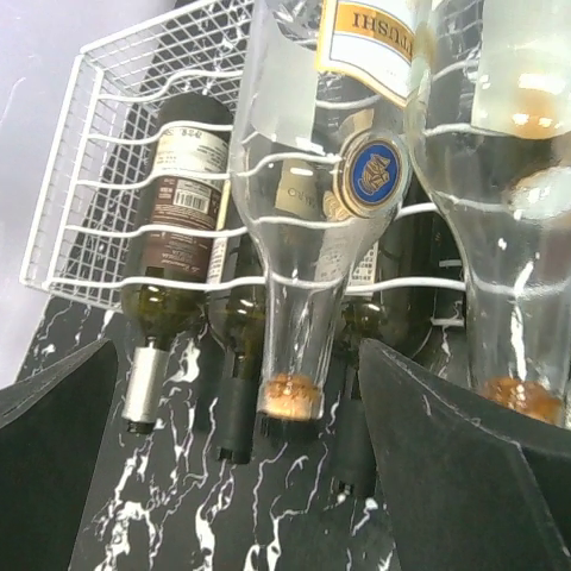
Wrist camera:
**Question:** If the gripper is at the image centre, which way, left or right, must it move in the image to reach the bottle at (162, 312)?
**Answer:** left

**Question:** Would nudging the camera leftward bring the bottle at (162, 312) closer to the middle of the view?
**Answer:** yes

